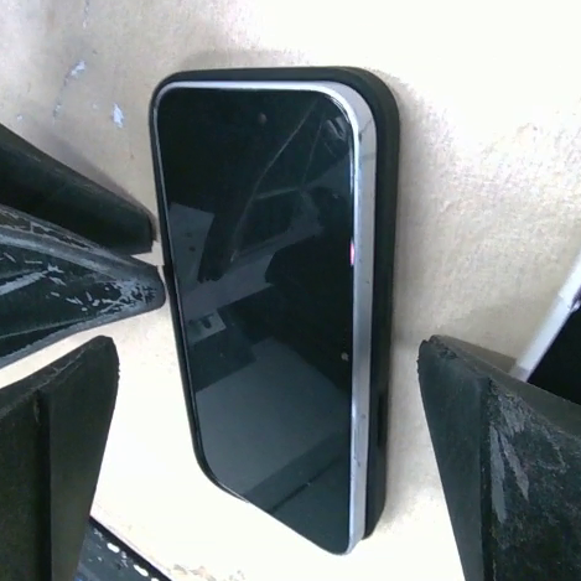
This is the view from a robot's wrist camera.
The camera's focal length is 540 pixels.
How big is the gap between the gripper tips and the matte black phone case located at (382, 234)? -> 0.044m.
